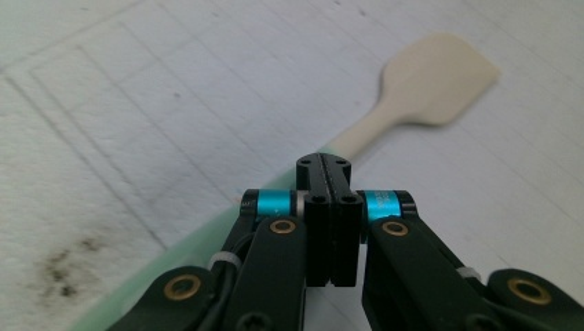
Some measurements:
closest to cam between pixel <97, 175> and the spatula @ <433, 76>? Pixel <97, 175>.
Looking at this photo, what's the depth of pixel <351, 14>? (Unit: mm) 155 millimeters.
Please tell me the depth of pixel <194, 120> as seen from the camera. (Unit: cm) 11.7 centimeters.
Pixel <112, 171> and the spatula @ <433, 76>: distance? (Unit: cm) 14.8 centimeters.
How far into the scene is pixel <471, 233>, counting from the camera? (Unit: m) 0.120 meters.
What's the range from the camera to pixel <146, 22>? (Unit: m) 0.131 meters.
